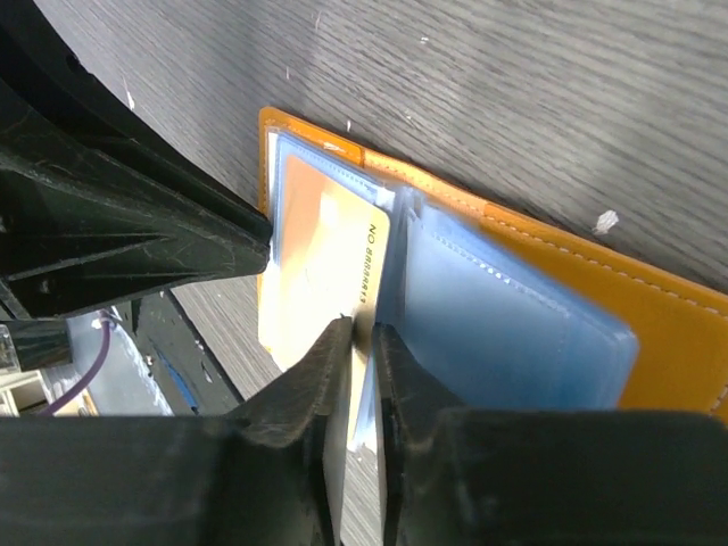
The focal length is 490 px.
- Is point (299, 75) at less than 0.4 metres from the camera? Write 1 for yes and 0 for no.
= 1
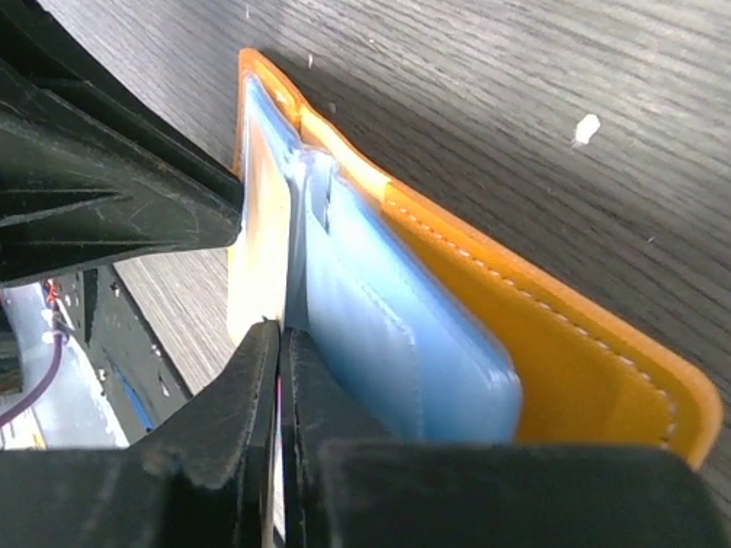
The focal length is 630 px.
- Is point (410, 179) at less than 0.3 metres from the camera? Write 1 for yes and 0 for no.
= 1
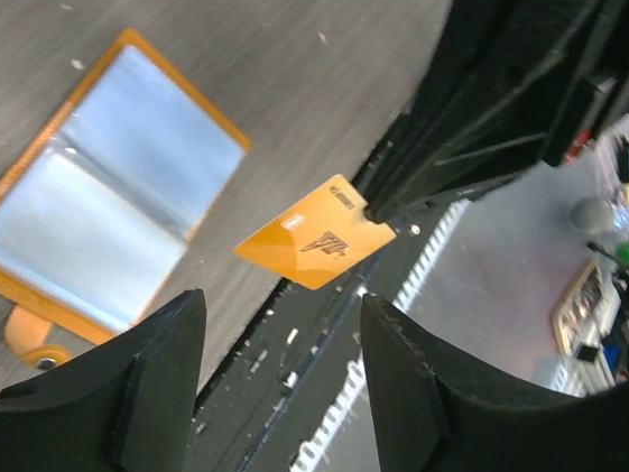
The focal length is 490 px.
- Is point (601, 11) at less than 0.08 metres from the camera? Write 1 for yes and 0 for no.
= 0
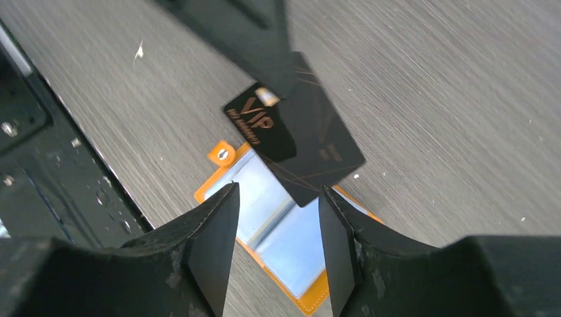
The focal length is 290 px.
- Is point (321, 160) at less than 0.3 metres from the camera? Write 1 for yes and 0 for no.
= 1
